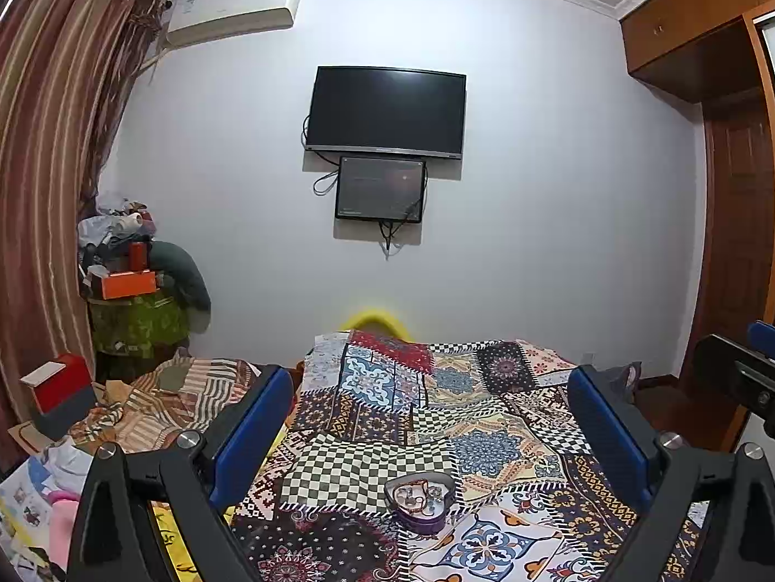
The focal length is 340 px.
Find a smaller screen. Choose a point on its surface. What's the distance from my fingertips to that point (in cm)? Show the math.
Where the fingertips would meet: at (429, 361), depth ≈ 13.1 cm
Smaller screen: at (381, 188), depth ≈ 147.1 cm
Forward = object depth - fingertip depth = 147.1 - 13.1 = 134.0 cm
Right of the fingertips ≈ -21.6 cm
Down from the fingertips ≈ -41.1 cm
Distance = √(forward² + right² + down²) = √(134.0² + (-21.6)² + (-41.1)²) = 141.8 cm
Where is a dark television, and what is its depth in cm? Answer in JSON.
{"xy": [387, 111], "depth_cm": 142.3}
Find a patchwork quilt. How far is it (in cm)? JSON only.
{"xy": [474, 442], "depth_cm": 54.2}
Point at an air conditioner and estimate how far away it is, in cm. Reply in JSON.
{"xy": [231, 17], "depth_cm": 117.8}
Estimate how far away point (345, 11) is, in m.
1.370
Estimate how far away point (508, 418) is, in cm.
61.2
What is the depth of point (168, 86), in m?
1.296
